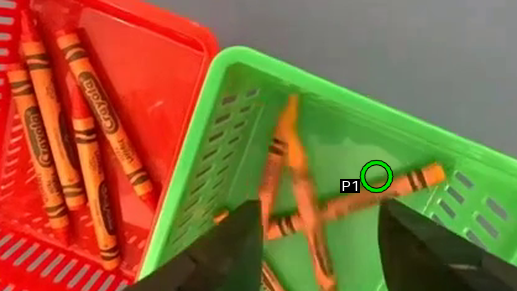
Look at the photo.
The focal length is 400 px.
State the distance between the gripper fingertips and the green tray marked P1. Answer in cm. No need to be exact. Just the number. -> 7
